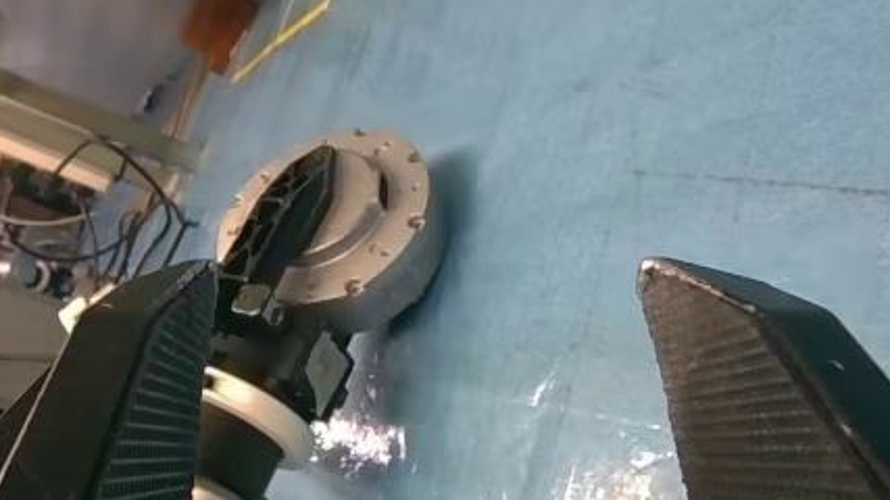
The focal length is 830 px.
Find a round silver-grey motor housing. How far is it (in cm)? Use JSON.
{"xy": [369, 263], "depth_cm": 30.8}
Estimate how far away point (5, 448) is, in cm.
6.7
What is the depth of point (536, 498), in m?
0.232
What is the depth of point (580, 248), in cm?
26.0
